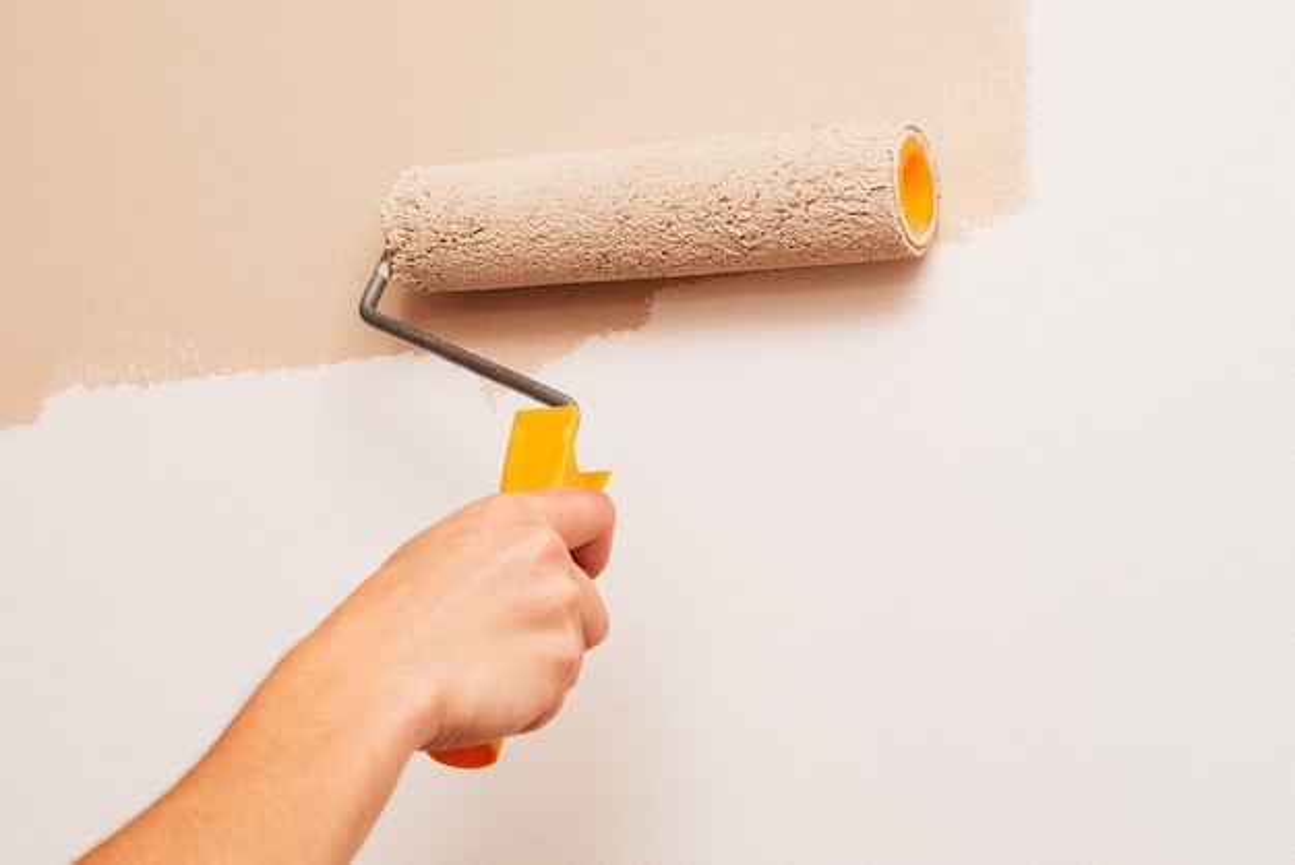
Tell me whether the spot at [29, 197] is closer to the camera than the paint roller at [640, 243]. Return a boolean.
False
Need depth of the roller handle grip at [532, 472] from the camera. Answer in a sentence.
It's 76.5 cm away.
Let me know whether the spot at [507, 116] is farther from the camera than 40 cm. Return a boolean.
True
